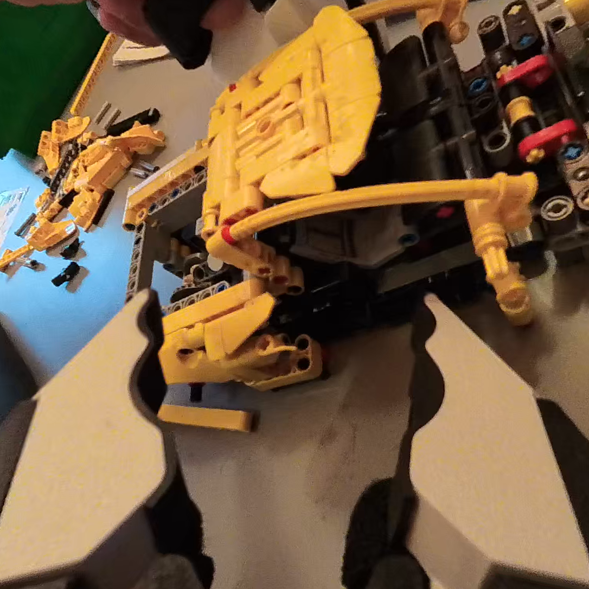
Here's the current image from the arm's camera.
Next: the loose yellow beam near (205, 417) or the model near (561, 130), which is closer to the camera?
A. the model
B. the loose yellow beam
A
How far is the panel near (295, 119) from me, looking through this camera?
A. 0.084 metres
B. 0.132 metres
B
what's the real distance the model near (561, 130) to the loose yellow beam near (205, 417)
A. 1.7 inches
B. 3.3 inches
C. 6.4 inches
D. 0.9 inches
C
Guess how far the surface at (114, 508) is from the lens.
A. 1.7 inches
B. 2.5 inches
B
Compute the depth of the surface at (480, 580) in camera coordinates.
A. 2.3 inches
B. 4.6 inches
A
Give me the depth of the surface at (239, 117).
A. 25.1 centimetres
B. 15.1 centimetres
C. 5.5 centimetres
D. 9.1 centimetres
B
